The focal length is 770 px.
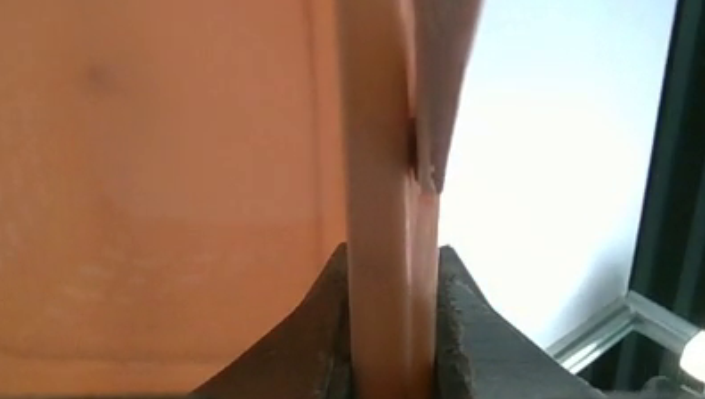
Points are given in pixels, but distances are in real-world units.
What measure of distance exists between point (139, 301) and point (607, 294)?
0.871 meters

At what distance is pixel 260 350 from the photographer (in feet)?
0.306

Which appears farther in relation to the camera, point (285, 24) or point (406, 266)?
point (285, 24)

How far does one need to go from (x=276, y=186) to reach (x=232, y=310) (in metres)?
0.047

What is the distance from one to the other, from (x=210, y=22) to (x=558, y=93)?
1.964 feet

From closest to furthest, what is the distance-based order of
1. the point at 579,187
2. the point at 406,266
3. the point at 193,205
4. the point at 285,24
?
the point at 406,266, the point at 285,24, the point at 193,205, the point at 579,187

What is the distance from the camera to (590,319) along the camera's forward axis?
3.293 feet

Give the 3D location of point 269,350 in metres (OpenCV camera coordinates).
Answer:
(-0.010, 0.018, 0.093)

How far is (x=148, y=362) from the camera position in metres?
0.264

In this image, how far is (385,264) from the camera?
0.305 ft

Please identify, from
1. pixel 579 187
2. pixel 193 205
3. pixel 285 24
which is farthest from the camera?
pixel 579 187

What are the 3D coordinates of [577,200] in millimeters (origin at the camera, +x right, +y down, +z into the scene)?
(261, 1, 869)

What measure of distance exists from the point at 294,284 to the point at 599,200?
73.1 centimetres

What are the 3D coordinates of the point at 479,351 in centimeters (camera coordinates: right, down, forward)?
(1.5, 1.8, 9.0)

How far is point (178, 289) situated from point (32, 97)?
76 millimetres

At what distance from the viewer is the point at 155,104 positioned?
23.9 centimetres

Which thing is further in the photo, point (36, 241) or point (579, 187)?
point (579, 187)

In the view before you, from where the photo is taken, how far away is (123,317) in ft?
0.865

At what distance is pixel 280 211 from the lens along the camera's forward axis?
0.243m

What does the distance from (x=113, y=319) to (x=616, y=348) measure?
86.4cm

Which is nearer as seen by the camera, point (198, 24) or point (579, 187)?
point (198, 24)

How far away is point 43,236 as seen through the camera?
0.855 feet

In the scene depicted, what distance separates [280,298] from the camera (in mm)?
253
